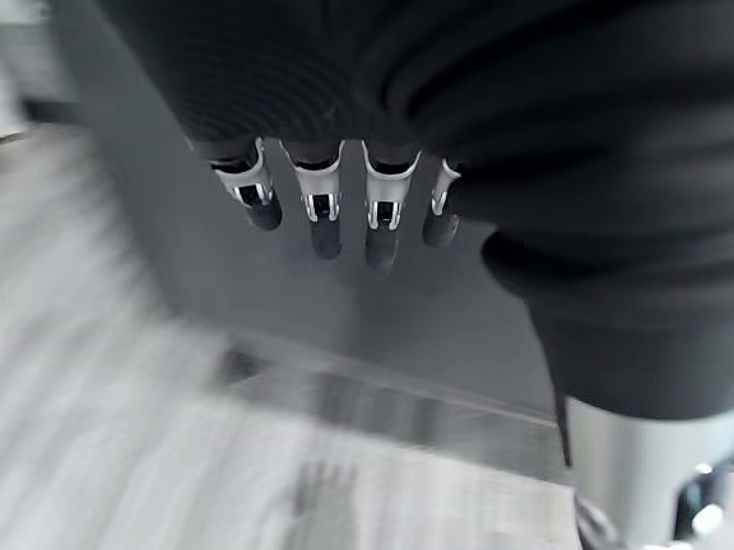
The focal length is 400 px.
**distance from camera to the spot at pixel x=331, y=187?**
Maybe 16 cm.

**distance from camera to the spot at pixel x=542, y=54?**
Maybe 5 cm.

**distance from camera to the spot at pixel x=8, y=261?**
Maybe 83 cm.

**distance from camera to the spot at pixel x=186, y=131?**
Maybe 10 cm.

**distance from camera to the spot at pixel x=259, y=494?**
Maybe 62 cm.

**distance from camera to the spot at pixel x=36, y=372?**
Maybe 69 cm.

